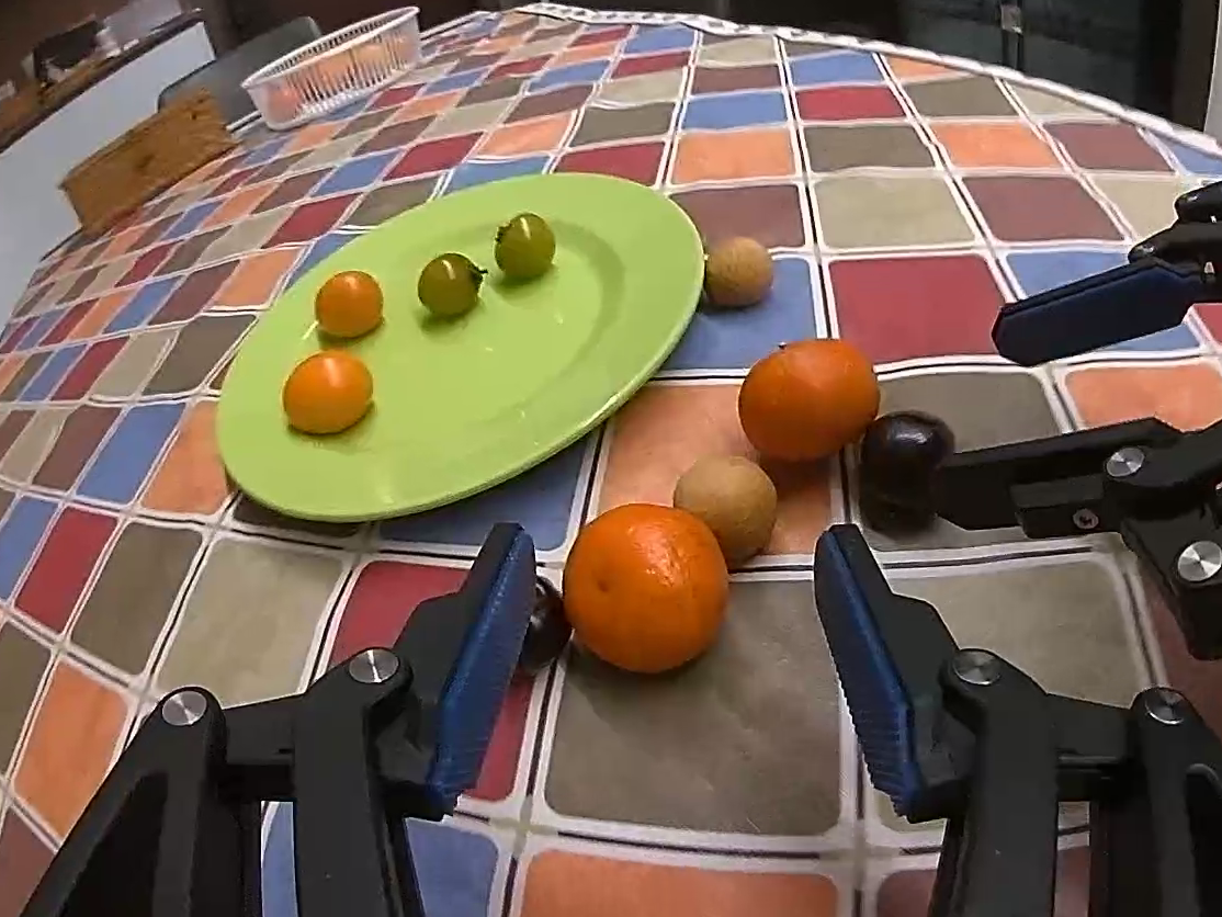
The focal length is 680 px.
> What width must the gripper clear to close on the larger round orange fruit near (647, 579) in cm?
3.8
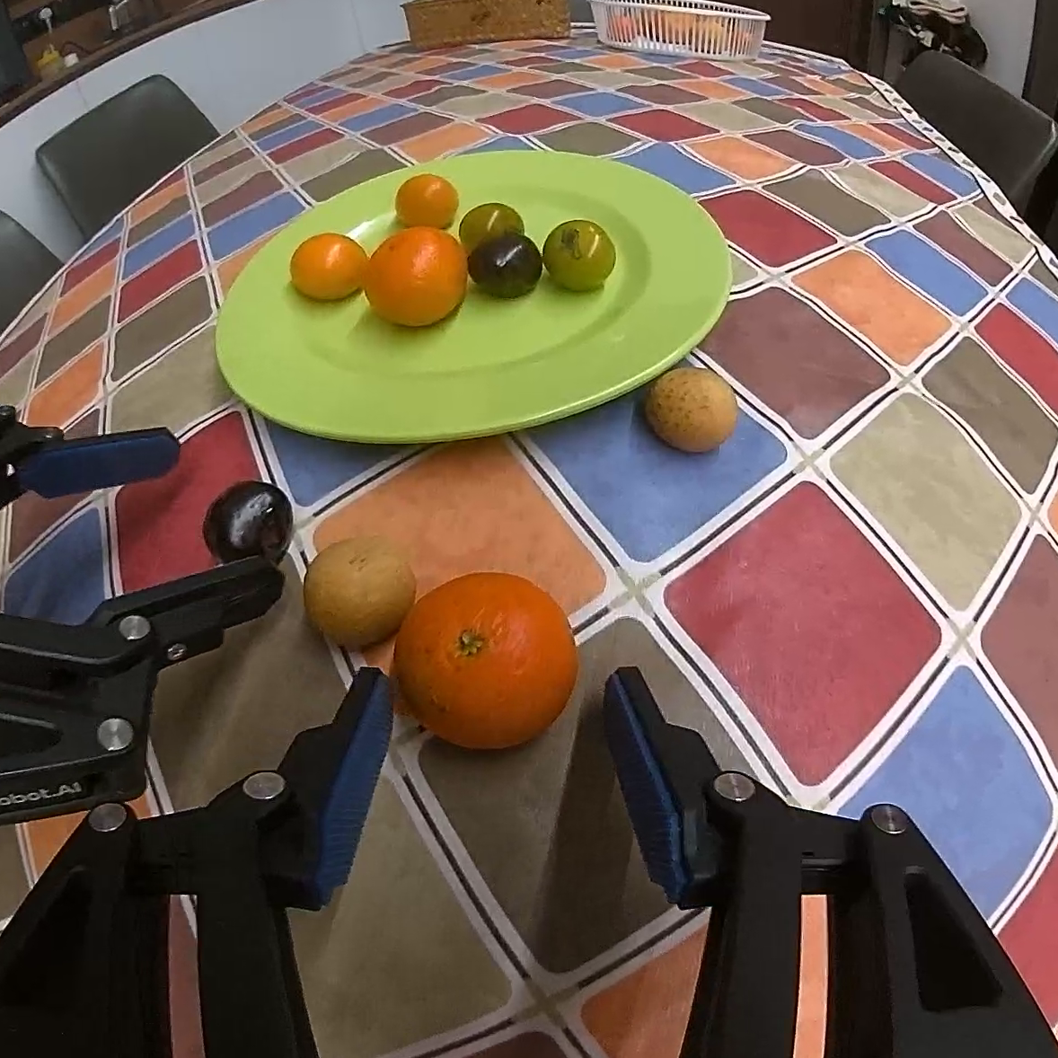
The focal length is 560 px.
> What width must the gripper clear to close on the large orange near (487, 659) in cm?
3.9
